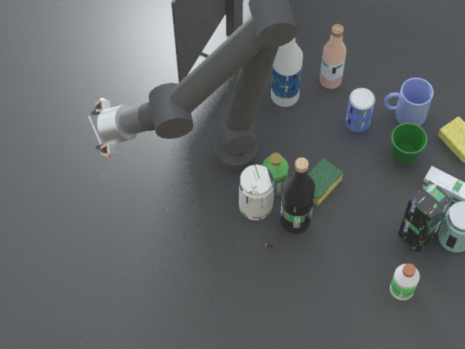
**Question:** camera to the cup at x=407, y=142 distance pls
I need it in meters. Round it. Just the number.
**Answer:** 2.7

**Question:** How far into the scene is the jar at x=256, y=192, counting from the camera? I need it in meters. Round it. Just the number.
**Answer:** 2.5

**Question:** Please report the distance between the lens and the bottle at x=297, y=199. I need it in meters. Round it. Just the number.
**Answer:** 2.4

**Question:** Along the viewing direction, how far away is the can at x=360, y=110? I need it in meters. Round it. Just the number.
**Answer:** 2.6

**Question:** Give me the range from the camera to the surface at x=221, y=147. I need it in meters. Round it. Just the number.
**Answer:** 2.7

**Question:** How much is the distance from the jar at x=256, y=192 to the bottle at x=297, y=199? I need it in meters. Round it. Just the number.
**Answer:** 0.1

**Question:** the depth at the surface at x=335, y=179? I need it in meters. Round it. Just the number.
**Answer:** 2.6

